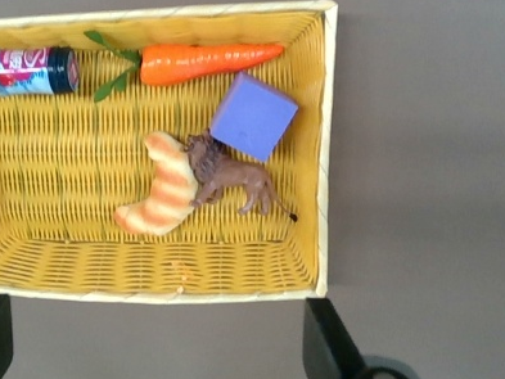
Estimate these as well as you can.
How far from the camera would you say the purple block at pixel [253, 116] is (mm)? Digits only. 458
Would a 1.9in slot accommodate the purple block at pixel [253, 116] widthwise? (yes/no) No
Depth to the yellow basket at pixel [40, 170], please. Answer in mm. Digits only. 555
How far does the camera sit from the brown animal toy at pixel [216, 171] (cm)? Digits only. 50.4
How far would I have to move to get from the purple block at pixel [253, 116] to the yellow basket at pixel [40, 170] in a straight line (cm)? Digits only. 25.3
